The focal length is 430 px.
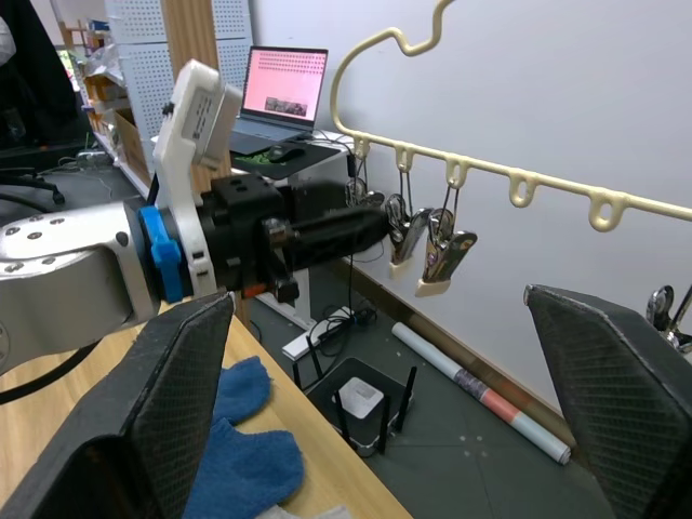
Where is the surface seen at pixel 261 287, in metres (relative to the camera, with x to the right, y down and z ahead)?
(-0.044, 0.016, 0.221)

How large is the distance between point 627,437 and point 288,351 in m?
1.20

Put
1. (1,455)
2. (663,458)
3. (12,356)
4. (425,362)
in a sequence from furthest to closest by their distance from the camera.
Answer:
(425,362)
(1,455)
(12,356)
(663,458)

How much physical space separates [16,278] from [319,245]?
132 millimetres

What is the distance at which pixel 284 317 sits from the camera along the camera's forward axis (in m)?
1.41

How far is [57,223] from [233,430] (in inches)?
9.05

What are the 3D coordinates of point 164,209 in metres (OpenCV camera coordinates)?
(-0.087, -0.023, 0.202)

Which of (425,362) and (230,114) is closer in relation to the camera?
(230,114)

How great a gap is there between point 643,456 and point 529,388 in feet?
3.84

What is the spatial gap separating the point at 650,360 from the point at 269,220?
17.0 cm

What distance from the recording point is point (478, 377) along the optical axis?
121.5 centimetres

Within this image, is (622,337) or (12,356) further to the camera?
(12,356)

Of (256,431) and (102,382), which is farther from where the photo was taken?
(256,431)

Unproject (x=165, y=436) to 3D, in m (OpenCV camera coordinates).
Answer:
(-0.028, 0.028, 0.065)

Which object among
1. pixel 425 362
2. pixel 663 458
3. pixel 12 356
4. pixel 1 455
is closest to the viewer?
pixel 663 458

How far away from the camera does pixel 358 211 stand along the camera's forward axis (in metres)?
0.23

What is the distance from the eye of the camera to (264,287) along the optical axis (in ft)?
0.73

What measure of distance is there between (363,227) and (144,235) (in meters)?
0.11

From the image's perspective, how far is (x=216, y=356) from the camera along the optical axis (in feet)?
0.30

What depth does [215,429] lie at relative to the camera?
35.1 centimetres

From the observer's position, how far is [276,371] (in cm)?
41.6

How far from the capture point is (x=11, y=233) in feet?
0.59

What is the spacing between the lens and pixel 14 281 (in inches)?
6.37
